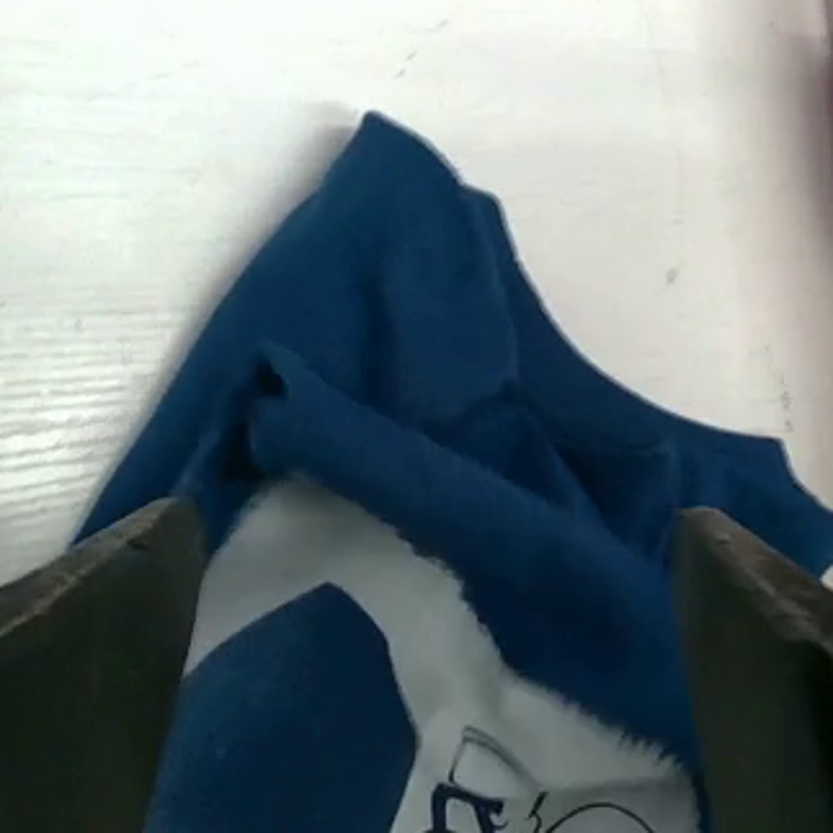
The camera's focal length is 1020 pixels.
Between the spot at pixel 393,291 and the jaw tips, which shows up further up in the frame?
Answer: the spot at pixel 393,291
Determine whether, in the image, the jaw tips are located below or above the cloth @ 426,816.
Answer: above
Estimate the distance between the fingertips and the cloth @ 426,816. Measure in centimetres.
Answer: 10.3
